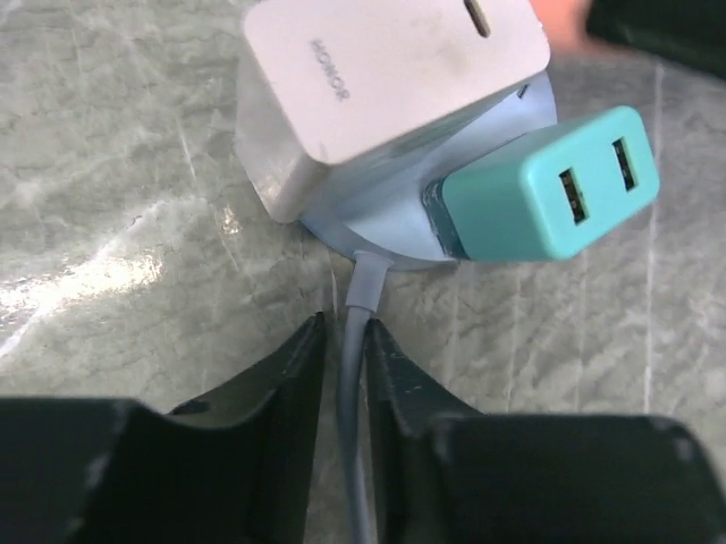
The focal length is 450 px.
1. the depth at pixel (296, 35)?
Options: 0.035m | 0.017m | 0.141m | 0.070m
0.070m
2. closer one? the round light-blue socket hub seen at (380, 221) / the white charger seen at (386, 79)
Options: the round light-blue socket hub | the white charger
the white charger
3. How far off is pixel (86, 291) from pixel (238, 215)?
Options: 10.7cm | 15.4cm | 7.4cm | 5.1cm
5.1cm
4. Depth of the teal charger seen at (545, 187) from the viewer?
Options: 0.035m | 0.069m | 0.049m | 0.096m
0.096m
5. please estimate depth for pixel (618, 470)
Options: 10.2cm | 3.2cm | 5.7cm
3.2cm
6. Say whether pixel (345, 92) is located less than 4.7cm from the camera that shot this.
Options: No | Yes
No
